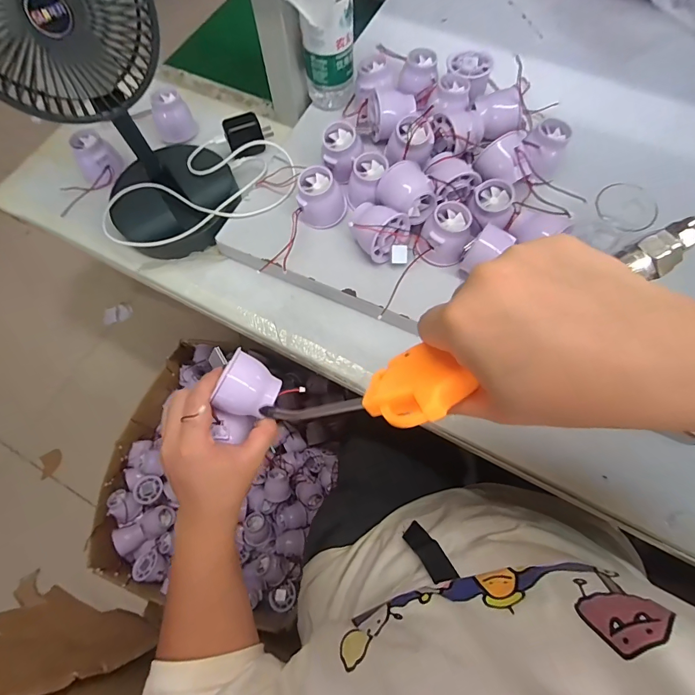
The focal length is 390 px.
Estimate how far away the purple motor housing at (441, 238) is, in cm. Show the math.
Edges: (464, 204), (429, 263)
True size ≈ 7.7 cm
Apparent size = √((464 - 429)² + (263 - 204)²) = 69 px
Depth = focal length × true size / apparent size = 390 × 7.7 / 69 = 43.5 cm
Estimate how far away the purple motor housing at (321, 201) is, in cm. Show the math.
Edges: (321, 165), (321, 229)
True size ≈ 7.6 cm
Apparent size = 229 - 165 = 64 px
Depth = focal length × true size / apparent size = 390 × 7.6 / 64 = 46.3 cm
